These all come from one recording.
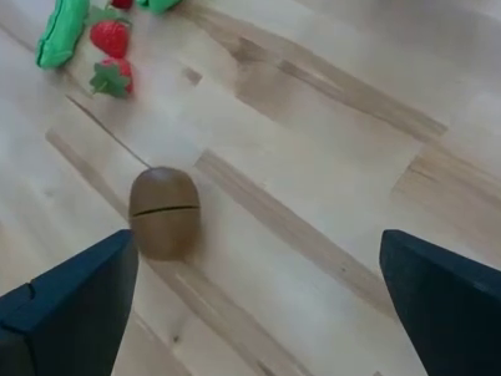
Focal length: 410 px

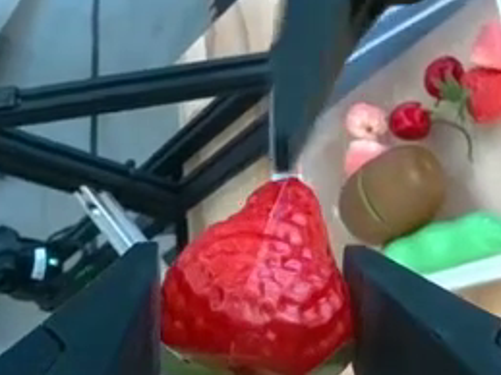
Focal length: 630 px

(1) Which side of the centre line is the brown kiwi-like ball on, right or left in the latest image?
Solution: right
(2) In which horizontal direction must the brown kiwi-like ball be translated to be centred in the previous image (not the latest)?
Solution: right
